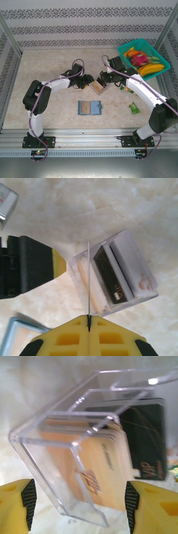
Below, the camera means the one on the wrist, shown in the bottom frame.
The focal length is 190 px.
Is the tan card at pixel 106,466 inside 20 millimetres of the manipulator's finger tips? -> No.
Left or right: which way must the jaws travel to line up with the black card at pixel 145,442? -> right
Would the hand remain short of the black card at pixel 145,442 following a 67 millimetres forward move along its axis? -> No.
